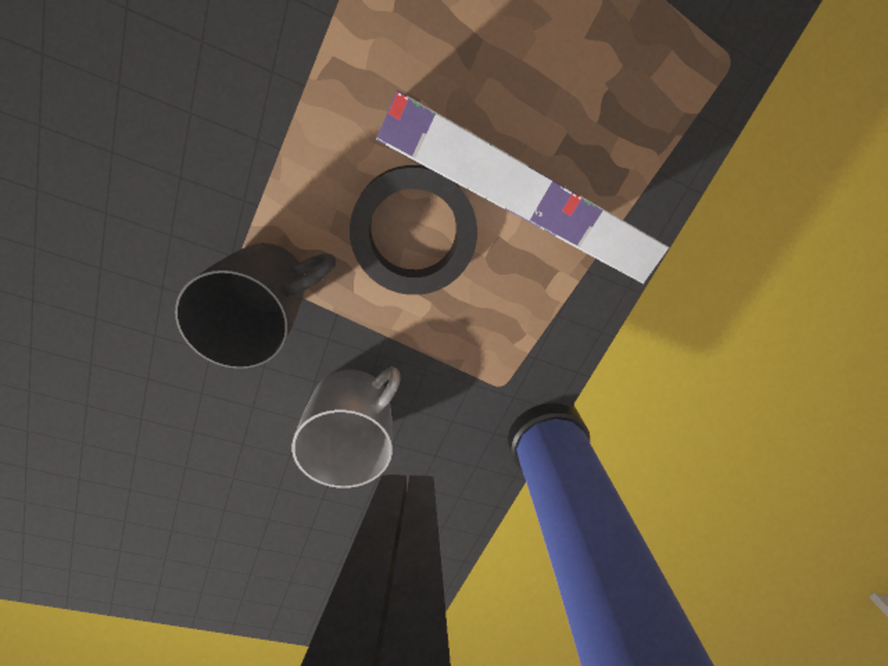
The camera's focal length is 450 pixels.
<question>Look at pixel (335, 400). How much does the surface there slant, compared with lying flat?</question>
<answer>89 degrees</answer>
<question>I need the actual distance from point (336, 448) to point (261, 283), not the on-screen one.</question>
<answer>8.7 inches</answer>
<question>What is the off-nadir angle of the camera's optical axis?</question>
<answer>26 degrees</answer>
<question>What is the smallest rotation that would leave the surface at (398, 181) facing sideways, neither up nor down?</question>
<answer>90 degrees</answer>
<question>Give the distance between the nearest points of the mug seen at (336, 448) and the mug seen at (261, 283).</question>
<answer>2.8 inches</answer>
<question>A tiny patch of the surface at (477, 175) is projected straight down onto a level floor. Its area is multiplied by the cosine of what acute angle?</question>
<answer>0 degrees</answer>
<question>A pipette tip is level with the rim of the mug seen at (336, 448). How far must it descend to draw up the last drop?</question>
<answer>2.9 inches</answer>
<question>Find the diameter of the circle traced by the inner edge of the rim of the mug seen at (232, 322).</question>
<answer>2.9 inches</answer>
